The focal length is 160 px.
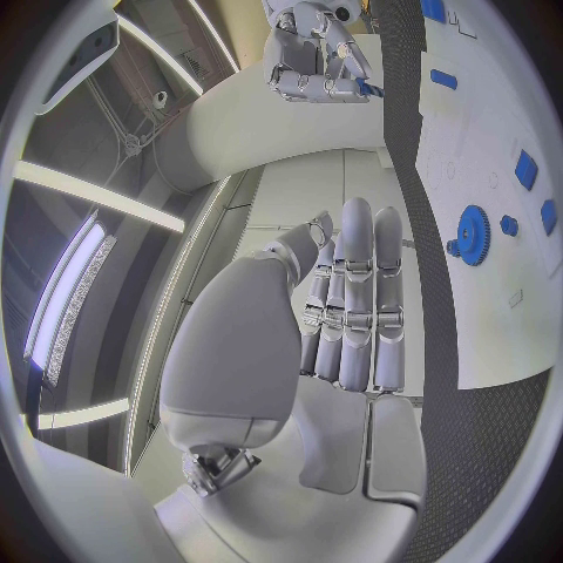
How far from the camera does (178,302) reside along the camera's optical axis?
4.485 ft

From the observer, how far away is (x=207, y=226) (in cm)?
170.7

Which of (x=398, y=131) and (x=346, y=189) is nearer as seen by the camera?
(x=398, y=131)

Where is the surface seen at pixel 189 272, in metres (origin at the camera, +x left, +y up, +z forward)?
(0.994, 0.090, 1.498)

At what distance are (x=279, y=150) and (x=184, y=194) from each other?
1256 millimetres

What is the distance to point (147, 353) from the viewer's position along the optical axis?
3.385ft

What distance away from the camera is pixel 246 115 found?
0.996 metres

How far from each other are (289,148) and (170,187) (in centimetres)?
137.3

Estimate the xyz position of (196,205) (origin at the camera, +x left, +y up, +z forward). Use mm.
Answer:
(978, 691, 1540)

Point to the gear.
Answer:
(473, 230)

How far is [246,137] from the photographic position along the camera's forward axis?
1.147 meters

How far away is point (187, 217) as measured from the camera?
1496mm

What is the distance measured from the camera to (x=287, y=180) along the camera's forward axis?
4.933 ft

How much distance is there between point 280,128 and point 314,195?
553 millimetres

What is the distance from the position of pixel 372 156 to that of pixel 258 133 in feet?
3.955

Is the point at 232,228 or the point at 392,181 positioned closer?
the point at 392,181

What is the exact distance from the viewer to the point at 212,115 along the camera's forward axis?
982mm

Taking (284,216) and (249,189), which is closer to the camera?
(284,216)
